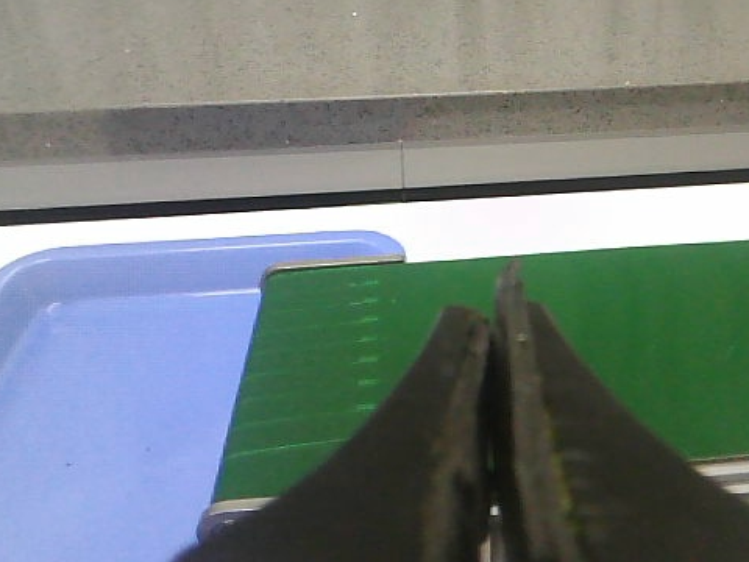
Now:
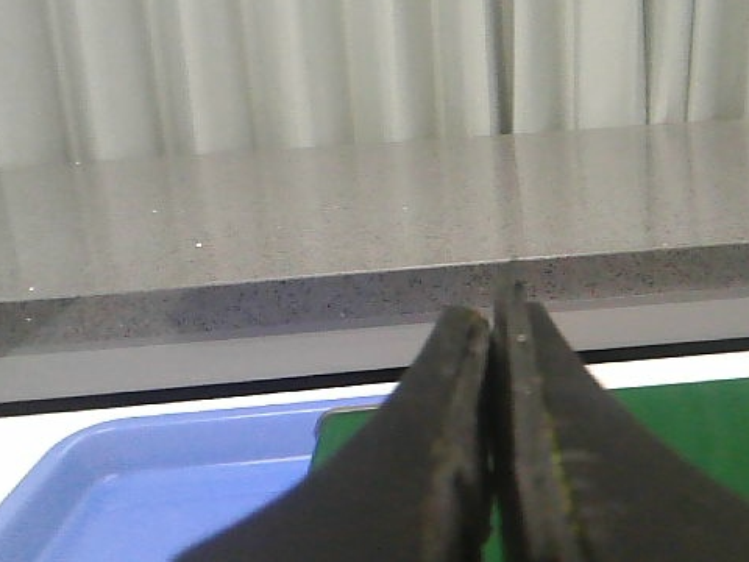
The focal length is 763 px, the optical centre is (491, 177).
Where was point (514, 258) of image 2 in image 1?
[469, 91]
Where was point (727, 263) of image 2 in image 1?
[689, 102]
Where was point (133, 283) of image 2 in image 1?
[57, 99]
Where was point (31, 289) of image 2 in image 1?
out of view
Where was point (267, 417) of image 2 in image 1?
[212, 252]
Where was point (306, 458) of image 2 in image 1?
[254, 290]
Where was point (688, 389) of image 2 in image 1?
[635, 254]
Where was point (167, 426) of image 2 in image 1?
[108, 258]
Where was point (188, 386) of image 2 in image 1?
[129, 203]
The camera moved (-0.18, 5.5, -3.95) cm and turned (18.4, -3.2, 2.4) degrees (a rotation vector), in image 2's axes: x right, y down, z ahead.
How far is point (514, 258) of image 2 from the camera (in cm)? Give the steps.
Same point in image 1: (469, 91)
Lens distortion: small
Corrected for the turn = (469, 91) rotated by (-18.4, 3.2, -2.4) degrees = (514, 339)
Shift in y = 339 - 258 = 81 px
Pixels from centre = 339 - 177 = 162 px
Depth = (focal length * move down - pixels from centre * move ahead) / shift = (763 * 5.5 - 162 * (-3.95)) / 81 = (4196.5 - (-639.9)) / 81 = 4836.4 / 81 = 59.7 cm
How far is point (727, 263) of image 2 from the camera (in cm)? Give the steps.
Same point in image 1: (689, 102)
Lens distortion: small
Corrected for the turn = (689, 102) rotated by (-18.4, 3.2, -2.4) degrees = (742, 341)
Shift in y = 341 - 263 = 78 px
Pixels from centre = 341 - 177 = 164 px
Depth = (focal length * move down - pixels from centre * move ahead) / shift = (763 * 5.5 - 164 * (-3.95)) / 78 = (4196.5 - (-647.8)) / 78 = 4844.3 / 78 = 62.1 cm
